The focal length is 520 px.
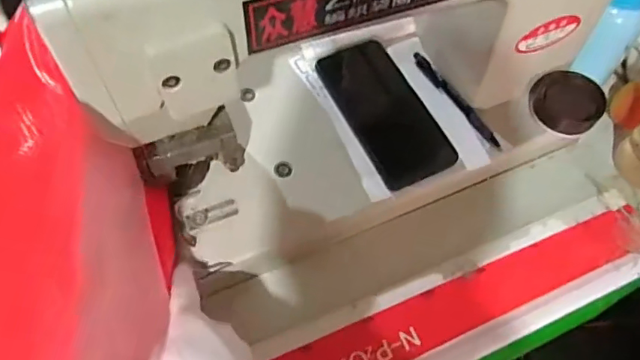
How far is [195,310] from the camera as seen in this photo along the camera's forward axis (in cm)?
37.8

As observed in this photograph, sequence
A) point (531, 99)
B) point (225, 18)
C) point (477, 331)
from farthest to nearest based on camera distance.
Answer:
point (531, 99) > point (477, 331) > point (225, 18)

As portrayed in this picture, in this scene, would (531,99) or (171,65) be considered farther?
(531,99)

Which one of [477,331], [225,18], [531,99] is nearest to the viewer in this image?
[225,18]

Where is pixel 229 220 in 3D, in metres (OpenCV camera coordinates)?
(-0.082, 0.037, 0.470)

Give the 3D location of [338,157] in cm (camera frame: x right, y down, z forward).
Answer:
(1.8, -2.2, 50.7)

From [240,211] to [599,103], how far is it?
14.48 inches

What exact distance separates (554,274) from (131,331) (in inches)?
15.26

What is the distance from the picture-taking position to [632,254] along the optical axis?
20.12 inches

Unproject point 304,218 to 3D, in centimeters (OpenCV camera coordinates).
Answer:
(-1.4, 3.5, 47.4)

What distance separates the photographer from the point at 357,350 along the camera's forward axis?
46.4 cm

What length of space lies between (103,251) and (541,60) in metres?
0.443

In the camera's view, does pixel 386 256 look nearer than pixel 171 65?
No

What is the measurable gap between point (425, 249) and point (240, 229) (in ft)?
0.598

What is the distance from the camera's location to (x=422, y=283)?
0.496 metres

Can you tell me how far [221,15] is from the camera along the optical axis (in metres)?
0.306

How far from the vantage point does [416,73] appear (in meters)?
0.555

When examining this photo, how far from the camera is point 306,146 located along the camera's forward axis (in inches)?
20.26

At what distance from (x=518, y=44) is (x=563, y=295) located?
23.7cm

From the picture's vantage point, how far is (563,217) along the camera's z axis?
0.537m

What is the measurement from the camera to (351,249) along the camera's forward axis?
0.506m

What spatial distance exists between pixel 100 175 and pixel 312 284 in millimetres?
216
